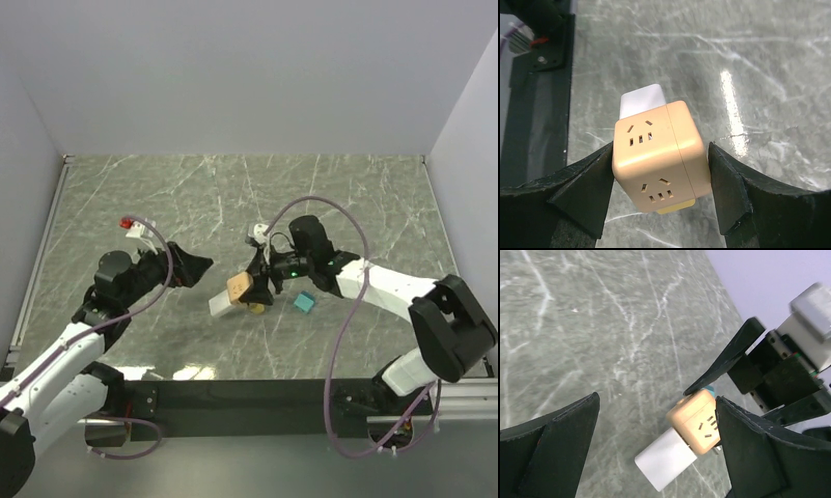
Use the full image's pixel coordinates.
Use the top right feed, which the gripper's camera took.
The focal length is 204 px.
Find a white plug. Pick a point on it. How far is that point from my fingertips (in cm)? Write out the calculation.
Where the fingertips would meet: at (662, 148), depth ≈ 14.9 cm
White plug: at (640, 100), depth ≈ 19.7 cm
Ahead = object depth - fingertip depth = 19.7 - 14.9 = 4.8 cm
Right of the fingertips ≈ -2.2 cm
Down from the fingertips ≈ -4.0 cm
Straight-line distance = √(ahead² + right² + down²) = √(4.8² + (-2.2)² + (-4.0)²) = 6.6 cm
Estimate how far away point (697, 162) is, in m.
0.122
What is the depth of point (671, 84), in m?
0.295
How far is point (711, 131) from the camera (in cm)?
26.2
